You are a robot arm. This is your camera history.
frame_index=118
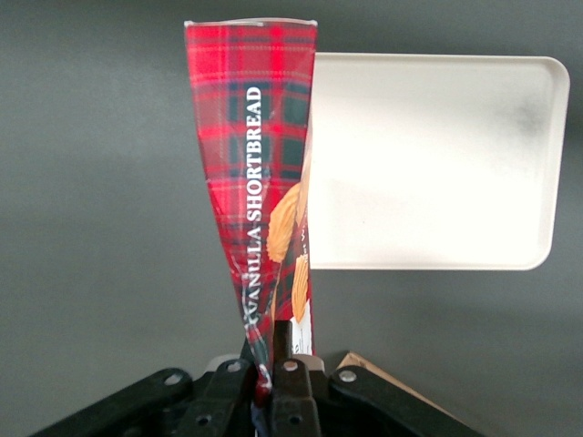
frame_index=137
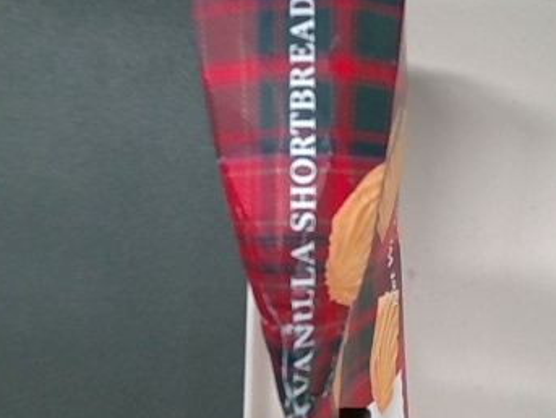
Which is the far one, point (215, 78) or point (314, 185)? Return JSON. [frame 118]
{"value": "point (314, 185)"}
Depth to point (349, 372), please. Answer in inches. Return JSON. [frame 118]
{"value_in": 4}
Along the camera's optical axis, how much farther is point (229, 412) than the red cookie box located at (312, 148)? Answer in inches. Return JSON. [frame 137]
{"value_in": 7}
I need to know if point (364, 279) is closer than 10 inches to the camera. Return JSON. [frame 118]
{"value": false}
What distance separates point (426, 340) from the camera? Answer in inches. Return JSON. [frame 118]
{"value_in": 19}
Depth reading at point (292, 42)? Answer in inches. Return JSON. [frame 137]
{"value_in": 4}
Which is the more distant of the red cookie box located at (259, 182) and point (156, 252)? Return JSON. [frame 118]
{"value": "point (156, 252)"}
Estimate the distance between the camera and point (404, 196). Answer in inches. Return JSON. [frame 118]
{"value_in": 18}
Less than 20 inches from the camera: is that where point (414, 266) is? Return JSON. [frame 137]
{"value": true}
